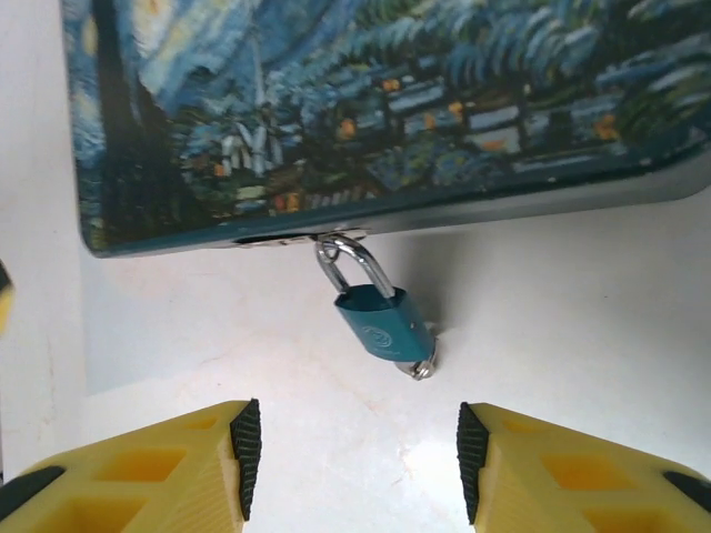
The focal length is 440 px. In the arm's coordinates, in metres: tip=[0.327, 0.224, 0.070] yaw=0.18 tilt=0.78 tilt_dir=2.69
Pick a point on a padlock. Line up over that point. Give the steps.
Padlock: pixel (383, 322)
Where the gripper would land: (475, 365)
Gap right in the image ≈ -0.016 m
Gap up in the image ≈ 0.016 m
Image right, in the arm's axes = (cos(yaw), sin(yaw)) = (cos(0.18), sin(0.18)) = (0.984, 0.179)
Image up, in the arm's axes = (-sin(yaw), cos(yaw)) = (-0.179, 0.984)
Move = gap right · image right + gap up · image up = -0.016 · (0.984, 0.179) + 0.016 · (-0.179, 0.984) = (-0.019, 0.013) m
New position = tip + move = (0.327, 0.224) + (-0.019, 0.013) = (0.308, 0.237) m
Distance to move = √((-0.019)² + 0.013²) = 0.023 m
Already lined up (within 0.02 m)? 0.023 ≥ 0.02, so no
